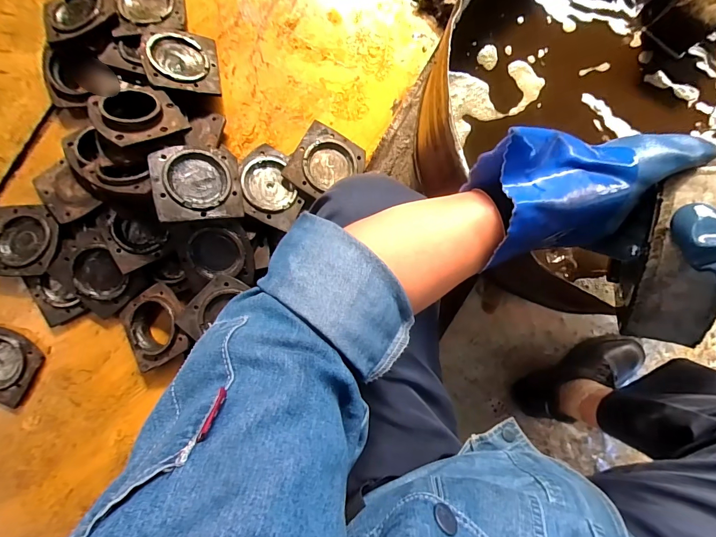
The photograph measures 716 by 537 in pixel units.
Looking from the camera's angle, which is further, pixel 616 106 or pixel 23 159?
pixel 23 159

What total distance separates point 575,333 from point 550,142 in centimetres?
68.4

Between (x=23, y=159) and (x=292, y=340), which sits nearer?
(x=292, y=340)

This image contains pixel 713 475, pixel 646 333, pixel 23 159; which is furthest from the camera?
pixel 23 159

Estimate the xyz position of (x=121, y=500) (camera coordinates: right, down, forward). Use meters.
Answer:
(-0.086, 0.084, 0.135)

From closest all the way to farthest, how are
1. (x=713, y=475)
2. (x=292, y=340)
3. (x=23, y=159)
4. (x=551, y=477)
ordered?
(x=292, y=340)
(x=551, y=477)
(x=713, y=475)
(x=23, y=159)

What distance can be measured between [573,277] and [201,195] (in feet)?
2.291

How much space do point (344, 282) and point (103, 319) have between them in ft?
3.505

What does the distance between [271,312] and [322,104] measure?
0.789 m

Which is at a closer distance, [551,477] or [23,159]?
[551,477]

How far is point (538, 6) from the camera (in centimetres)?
54.1

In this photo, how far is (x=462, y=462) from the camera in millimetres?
350

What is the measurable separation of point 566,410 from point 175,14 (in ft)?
4.095

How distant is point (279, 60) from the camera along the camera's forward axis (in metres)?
0.910

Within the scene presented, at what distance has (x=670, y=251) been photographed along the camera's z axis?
0.310 m

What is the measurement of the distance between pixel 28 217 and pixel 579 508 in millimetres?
1526

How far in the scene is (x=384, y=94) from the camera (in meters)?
0.883

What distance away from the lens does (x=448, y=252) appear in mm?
272

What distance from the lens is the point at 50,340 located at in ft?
4.029

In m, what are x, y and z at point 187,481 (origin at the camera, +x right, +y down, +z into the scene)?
(-0.062, 0.078, 0.135)

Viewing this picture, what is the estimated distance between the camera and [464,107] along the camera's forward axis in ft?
1.773

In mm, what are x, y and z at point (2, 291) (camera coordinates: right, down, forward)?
(-1369, 90, 1430)

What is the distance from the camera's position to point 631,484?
1.449ft
